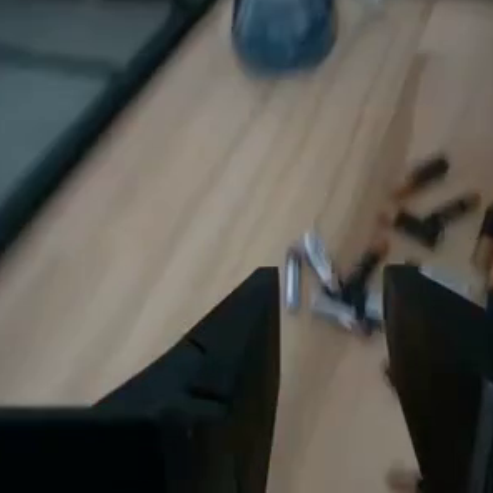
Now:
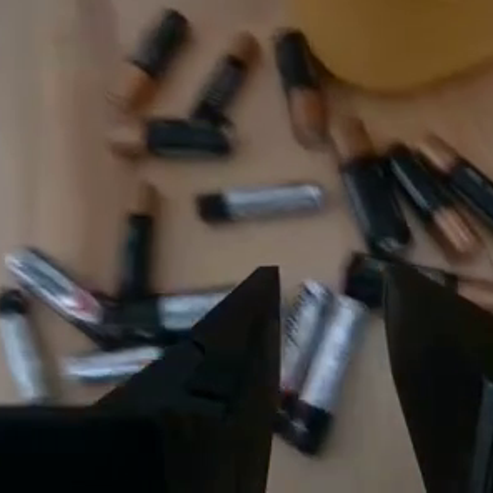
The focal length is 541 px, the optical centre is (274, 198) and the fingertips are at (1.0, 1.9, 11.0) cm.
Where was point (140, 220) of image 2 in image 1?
[372, 256]
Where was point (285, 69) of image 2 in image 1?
[486, 224]
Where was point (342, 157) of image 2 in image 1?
[489, 283]
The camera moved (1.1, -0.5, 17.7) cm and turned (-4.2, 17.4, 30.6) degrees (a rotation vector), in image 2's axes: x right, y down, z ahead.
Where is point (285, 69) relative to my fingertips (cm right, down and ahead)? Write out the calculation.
Same point in image 1: (486, 224)
Lens distortion: small
Corrected for the turn = (486, 224) rotated by (4.2, -17.4, -30.6) degrees = (294, 122)
Disparity in y = 122 - 69 = 53 px
Pixels from centre = 122 - 198 = -76 px
Depth = (focal length * move down - pixels from centre * move ahead) / disparity = (541 * (-0.5) - (-76) * 17.7) / 53 = (-270.5 - (-1345.2)) / 53 = 1074.7 / 53 = 20.3 cm
Right of the camera = (x - centre x) * depth / focal length = (285 - 274) * 20.3 / 541 = 0.4 cm
Down from the camera = (y - centre y) * depth / focal length = (69 - 198) * 20.3 / 541 = -4.8 cm
From the fingertips = (right, down, depth) - fingertips = (0.4, -4.8, 20.3) - (1.0, 1.9, 11.0) = (-0.6, -6.7, 9.3) cm
Would closing now pinch that exact spot? no
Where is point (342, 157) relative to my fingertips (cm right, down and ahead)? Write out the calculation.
Same point in image 1: (489, 283)
Lens distortion: small, but the parallax is too slight for a reliable depth
Estimated depth ~ 17.9 cm
Right of the camera = (x - centre x) * depth / focal length = (342 - 274) * 17.9 / 541 = 2.2 cm
Down from the camera = (y - centre y) * depth / focal length = (157 - 198) * 17.9 / 541 = -1.4 cm
From the fingertips = (right, down, depth) - fingertips = (2.2, -1.4, 17.9) - (1.0, 1.9, 11.0) = (1.2, -3.3, 6.9) cm
Would closing now pinch that exact spot? no
